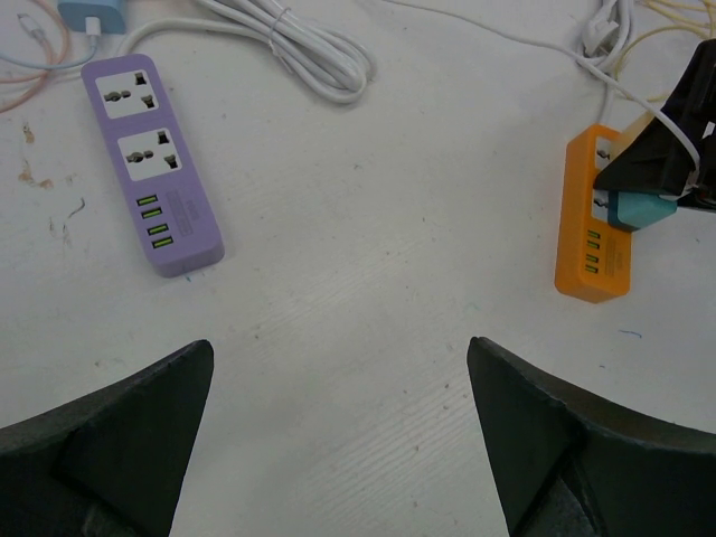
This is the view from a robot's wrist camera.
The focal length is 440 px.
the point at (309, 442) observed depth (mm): 295
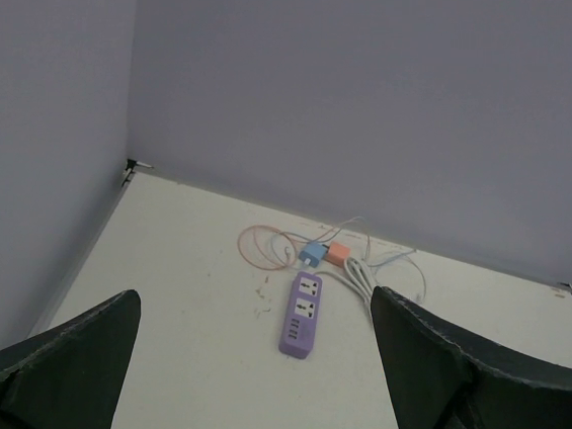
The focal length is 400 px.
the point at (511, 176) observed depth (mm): 838
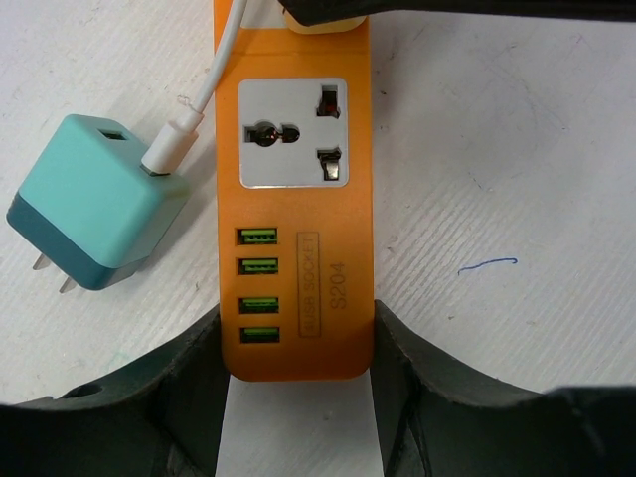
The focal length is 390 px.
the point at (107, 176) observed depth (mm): 120
